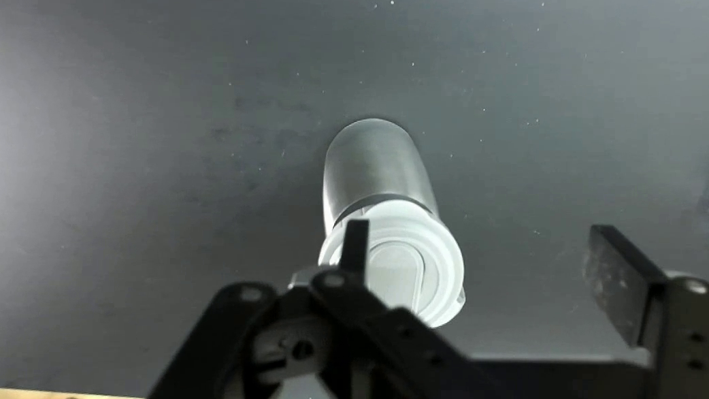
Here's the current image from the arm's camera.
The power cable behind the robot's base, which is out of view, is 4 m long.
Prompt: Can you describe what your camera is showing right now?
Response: A silver metallic container with a white lid stands on a dark surface, partly hidden by the black fingers of the gripper.

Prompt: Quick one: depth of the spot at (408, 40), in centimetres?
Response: 47.1 cm

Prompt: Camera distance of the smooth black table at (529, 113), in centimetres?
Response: 49.9 cm

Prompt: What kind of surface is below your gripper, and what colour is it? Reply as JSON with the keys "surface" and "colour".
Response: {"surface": "smooth flat surface", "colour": "dark grey"}

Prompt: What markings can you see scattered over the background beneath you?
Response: Small pale specks and faint smudges

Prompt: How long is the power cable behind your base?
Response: 4 m

